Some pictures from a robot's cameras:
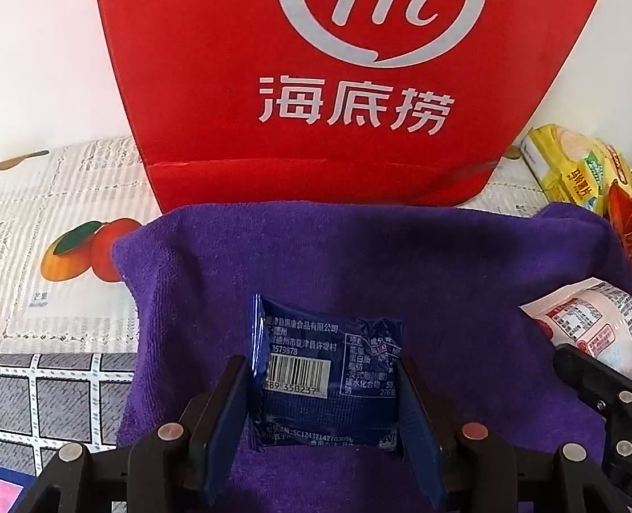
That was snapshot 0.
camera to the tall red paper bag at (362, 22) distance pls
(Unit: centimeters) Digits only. 11.7
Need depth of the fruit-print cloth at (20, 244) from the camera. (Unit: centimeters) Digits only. 18.9
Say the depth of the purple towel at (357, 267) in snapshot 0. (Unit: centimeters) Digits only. 19.2
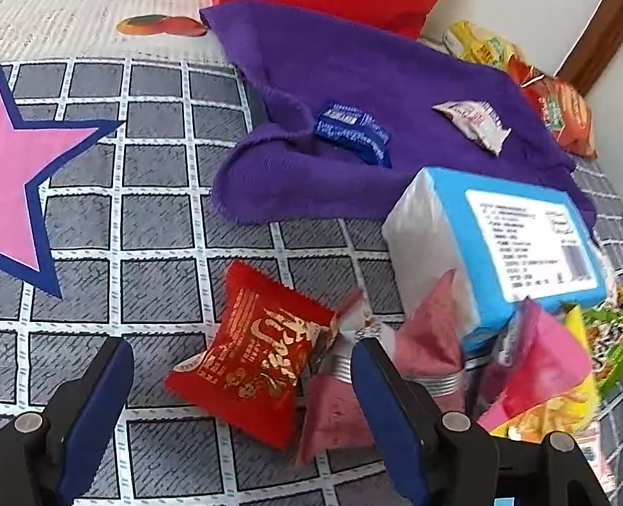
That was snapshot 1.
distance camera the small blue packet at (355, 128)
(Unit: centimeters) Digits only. 25.2
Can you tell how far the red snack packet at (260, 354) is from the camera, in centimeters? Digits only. 15.6
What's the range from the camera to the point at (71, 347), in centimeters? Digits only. 14.0
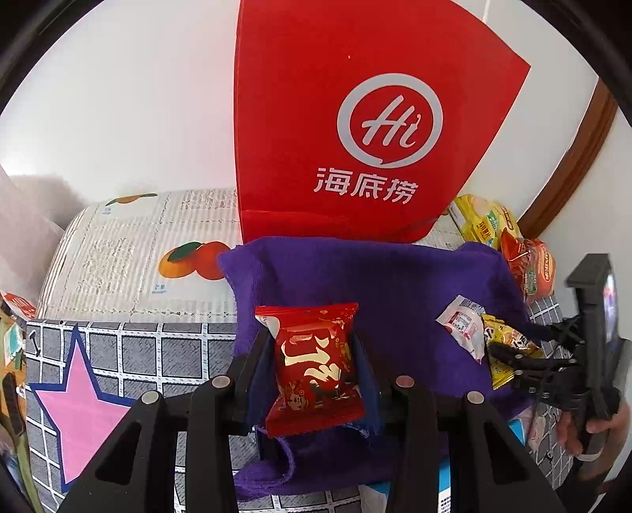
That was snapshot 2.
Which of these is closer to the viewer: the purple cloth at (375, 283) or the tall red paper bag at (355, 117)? tall red paper bag
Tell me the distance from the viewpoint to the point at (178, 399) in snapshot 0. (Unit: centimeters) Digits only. 13.5
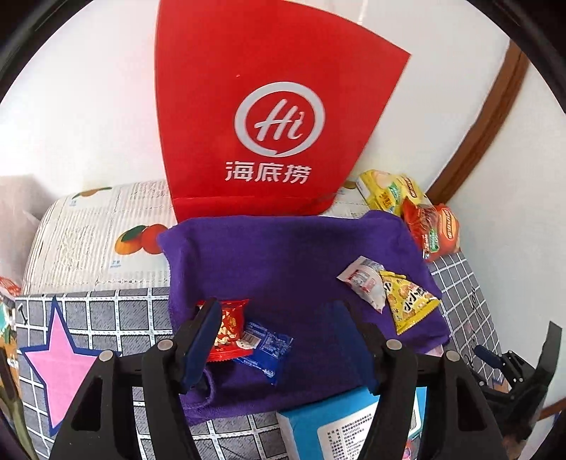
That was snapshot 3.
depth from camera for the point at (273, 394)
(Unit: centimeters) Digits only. 16.8
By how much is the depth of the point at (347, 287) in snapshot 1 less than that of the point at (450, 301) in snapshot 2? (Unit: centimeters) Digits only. 4.3
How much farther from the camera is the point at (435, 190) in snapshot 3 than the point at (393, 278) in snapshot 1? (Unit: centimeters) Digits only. 30.9
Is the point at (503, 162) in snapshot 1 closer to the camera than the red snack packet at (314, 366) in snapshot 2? no
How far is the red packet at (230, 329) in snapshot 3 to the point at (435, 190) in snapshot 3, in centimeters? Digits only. 68.5
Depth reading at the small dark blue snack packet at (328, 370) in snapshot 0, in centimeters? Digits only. 10.4
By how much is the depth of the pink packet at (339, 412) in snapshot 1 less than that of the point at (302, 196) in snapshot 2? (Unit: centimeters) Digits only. 6.5
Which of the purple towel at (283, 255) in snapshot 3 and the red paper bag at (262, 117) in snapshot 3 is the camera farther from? purple towel
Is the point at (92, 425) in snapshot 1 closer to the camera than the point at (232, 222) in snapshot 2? yes
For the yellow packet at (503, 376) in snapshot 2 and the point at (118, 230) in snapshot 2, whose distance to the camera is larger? point at (118, 230) in snapshot 2
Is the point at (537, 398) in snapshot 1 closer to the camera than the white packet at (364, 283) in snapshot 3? yes
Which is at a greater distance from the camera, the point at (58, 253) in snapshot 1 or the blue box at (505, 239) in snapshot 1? blue box at (505, 239) in snapshot 1
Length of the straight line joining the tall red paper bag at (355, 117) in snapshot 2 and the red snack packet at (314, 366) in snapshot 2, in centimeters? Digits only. 15.7
